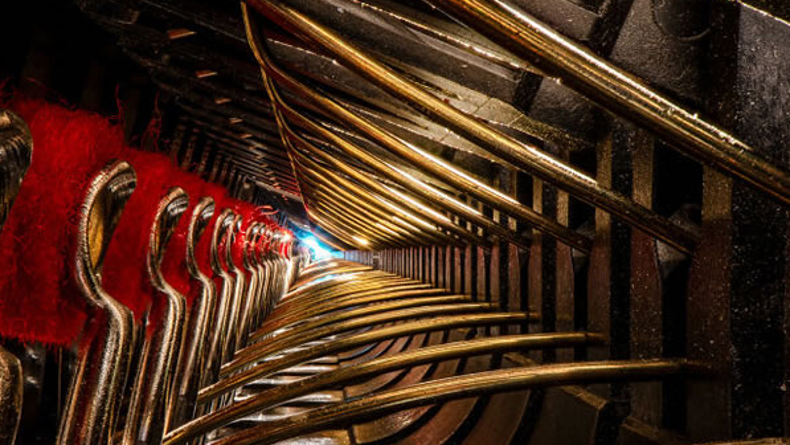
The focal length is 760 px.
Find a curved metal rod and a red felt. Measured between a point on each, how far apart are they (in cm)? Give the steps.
Curved metal rod: at (335, 419), depth: about 3.7 cm
Red felt: at (48, 227), depth: about 3.6 cm
Offset across the image: about 1.7 cm
Depth offset = 3.7 - 3.6 = 0.1 cm
Distance = sqrt(offset across the image^2 + depth offset^2) = sqrt(1.7^2 + 0.1^2) = 1.7 cm
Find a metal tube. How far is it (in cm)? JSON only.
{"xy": [441, 107], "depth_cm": 3.9}
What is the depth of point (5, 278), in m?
0.036
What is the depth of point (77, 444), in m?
0.033
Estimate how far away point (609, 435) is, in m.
0.042
